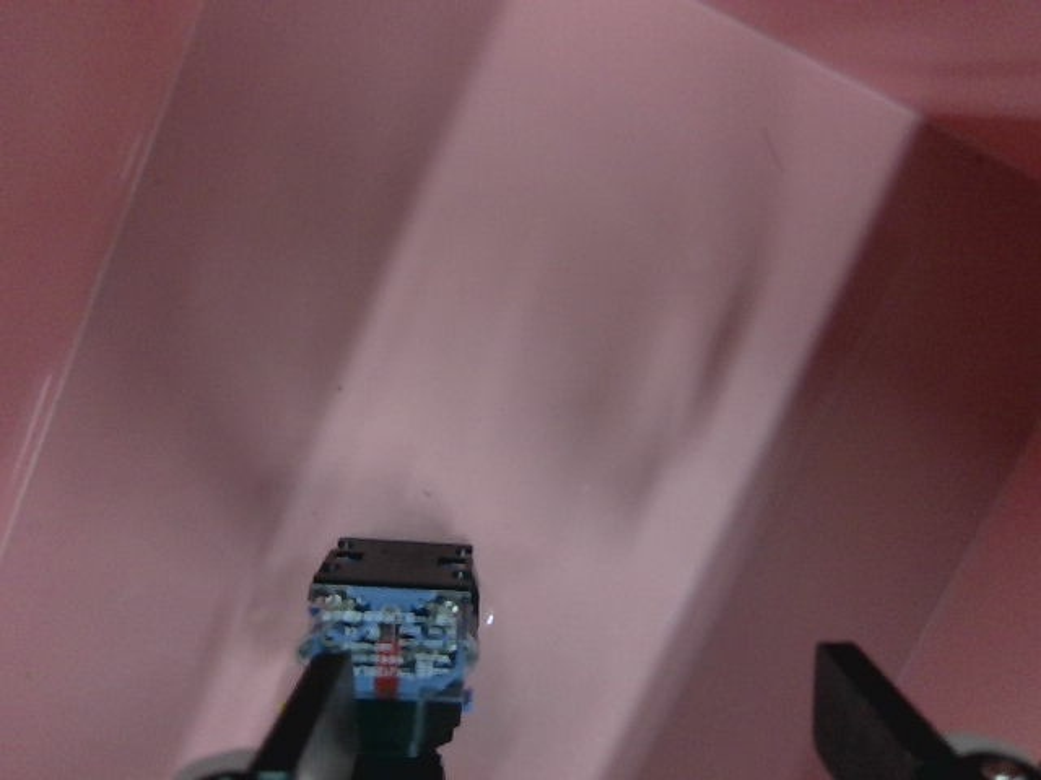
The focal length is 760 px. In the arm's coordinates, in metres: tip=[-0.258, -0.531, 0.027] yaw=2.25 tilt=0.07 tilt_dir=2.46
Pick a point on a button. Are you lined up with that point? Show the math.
Button: pixel (394, 624)
Spot straight below the gripper: (565, 613)
Gap right in the image ≈ -0.038 m
Gap up in the image ≈ 0.012 m
Image right, in the arm's axes = (cos(yaw), sin(yaw)) = (cos(2.25), sin(2.25)) = (-0.628, 0.778)
Image up, in the arm's axes = (-sin(yaw), cos(yaw)) = (-0.778, -0.628)
Move = gap right × image right + gap up × image up = -0.038 × (-0.628, 0.778) + 0.012 × (-0.778, -0.628) = (0.015, -0.037) m
Target = tip + move = (-0.258, -0.531) + (0.015, -0.037) = (-0.243, -0.568) m
Length of the move = √(0.015² + (-0.037)²) = 0.040 m
Lined up (within 0.02 m)? 0.040 ≥ 0.02, so no
